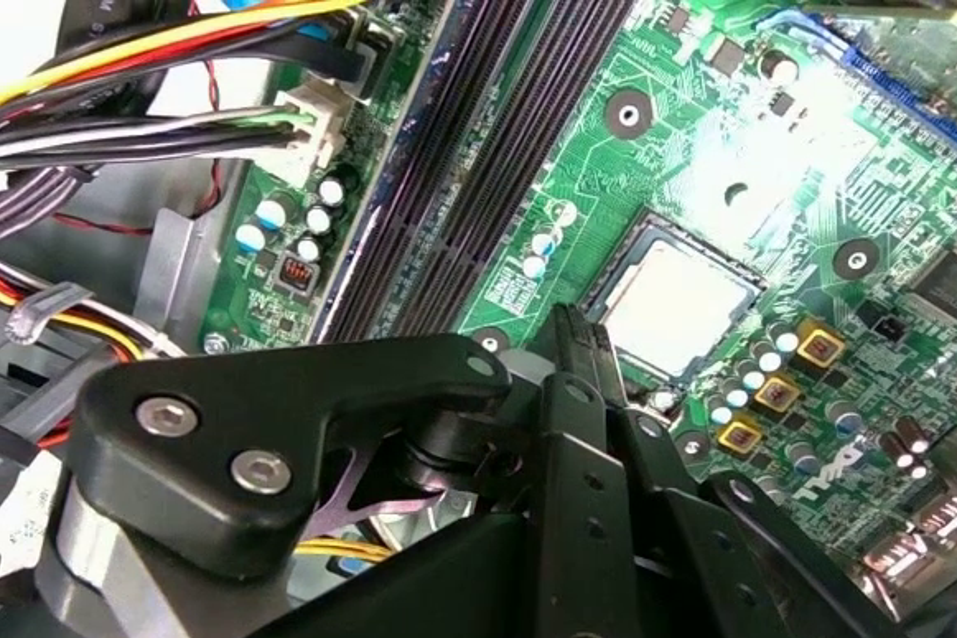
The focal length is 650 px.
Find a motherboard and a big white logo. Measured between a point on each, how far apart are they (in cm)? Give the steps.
Motherboard: at (793, 198), depth ~ 17.1 cm
Big white logo: at (850, 454), depth ~ 21.4 cm
Gap in the image plane ~ 8.1 cm
Depth gap = 21.4 - 17.1 = 4.3 cm
Distance = sqrt(gap in the image plane**2 + depth gap**2) = sqrt(8.1**2 + 4.3**2) = 9.2 cm
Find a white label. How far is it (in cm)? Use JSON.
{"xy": [23, 511], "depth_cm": 14.2}
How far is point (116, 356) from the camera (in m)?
0.18
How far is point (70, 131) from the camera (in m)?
0.12
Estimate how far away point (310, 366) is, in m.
0.09
